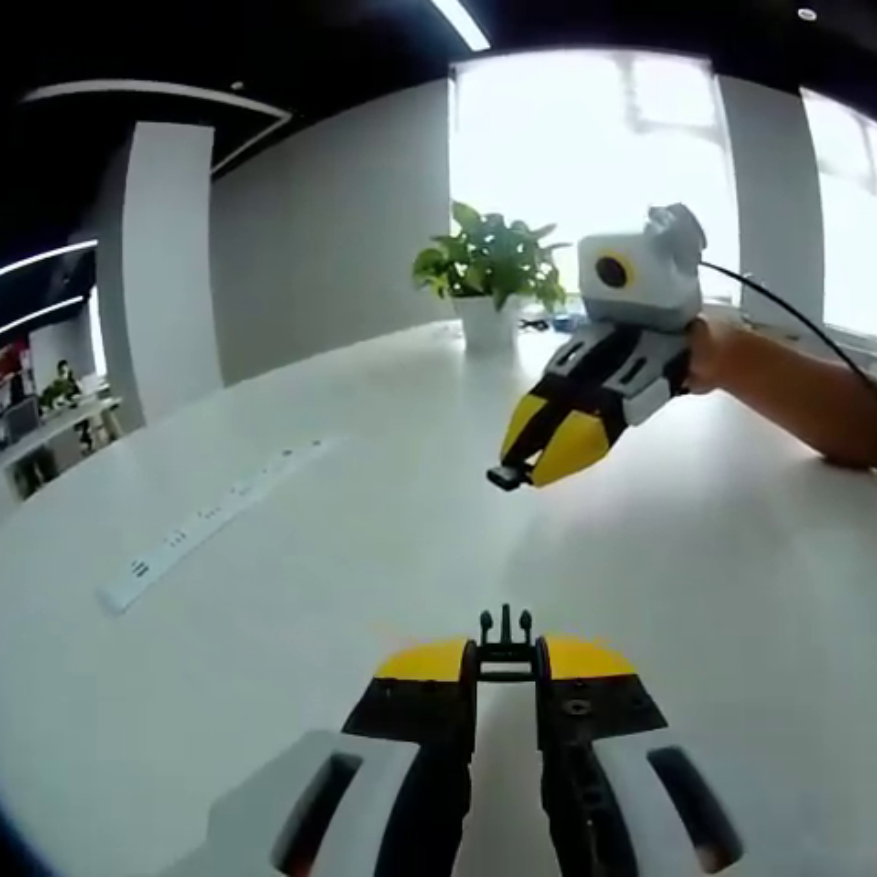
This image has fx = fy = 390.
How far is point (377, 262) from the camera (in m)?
2.209
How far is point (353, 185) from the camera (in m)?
1.990
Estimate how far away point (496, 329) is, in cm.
85.3
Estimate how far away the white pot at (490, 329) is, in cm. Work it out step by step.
Real size ≈ 12.4 cm
Edges: (462, 326), (515, 322)
Apparent size = √((515 - 462)² + (326 - 322)²) = 53 px
Depth = focal length × real size / apparent size = 390 × 12.4 / 53 = 91.2 cm
